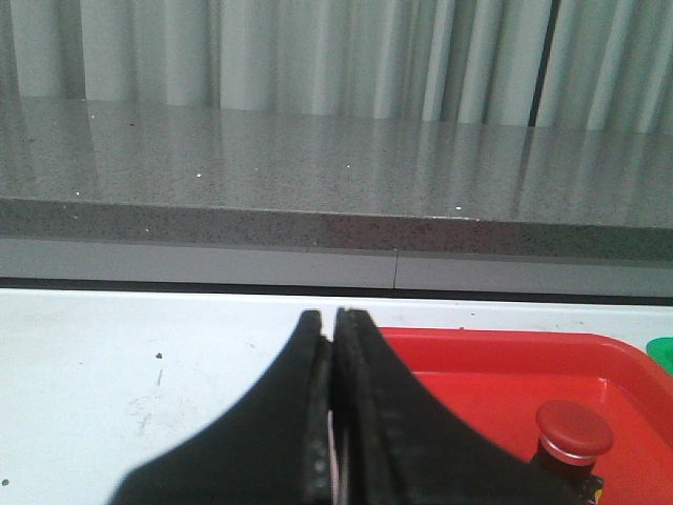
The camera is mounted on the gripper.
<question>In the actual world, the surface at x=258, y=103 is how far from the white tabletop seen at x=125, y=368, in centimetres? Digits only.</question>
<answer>67.1</answer>
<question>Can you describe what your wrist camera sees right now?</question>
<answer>My dark gripper fingers are in the foreground over a white surface, with a red tray to the right holding a small item with a round red top. A bit of something green shows at the right edge. Behind the white surface is a grey speckled countertop, with pale vertical panels at the back.</answer>
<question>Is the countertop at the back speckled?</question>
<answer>Yes, it has a speckled surface.</answer>
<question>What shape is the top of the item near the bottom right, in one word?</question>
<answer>Round</answer>
